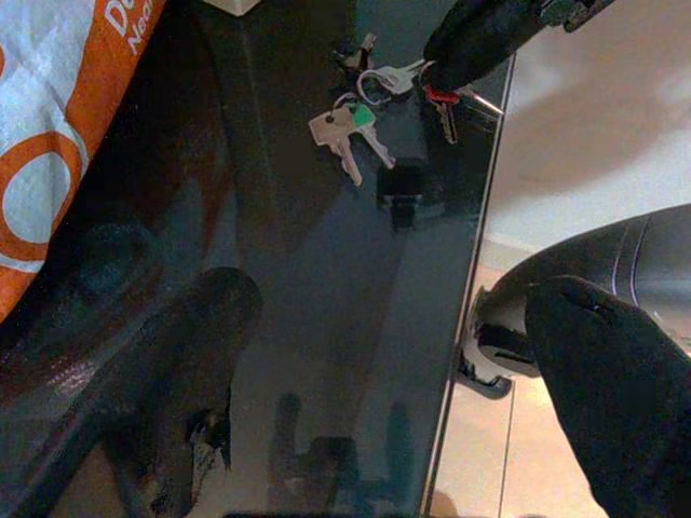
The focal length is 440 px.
If you stretched a string from the surface at <531, 32> straight to the surface at <353, 408>, how long would it be? About 0.195 metres
If you stretched a string from the surface at <297, 437> straight to the surface at <464, 241>, how long would it be? About 0.138 metres
If you stretched a string from the surface at <392, 147> straight to the surface at <401, 329>, how long would it be? About 0.113 metres
From where this photo was taken, how far away is the surface at <297, 437>? About 0.202 metres
Can you tell how far the surface at <531, 32> is from the camera? About 0.204 metres
depth check: the surface at <464, 241> vs the surface at <353, 408>, which is farther The surface at <464, 241>
